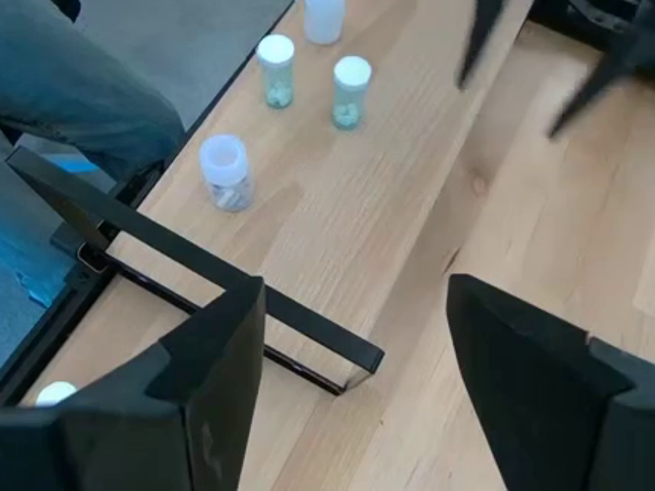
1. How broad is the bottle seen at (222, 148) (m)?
~0.029 m
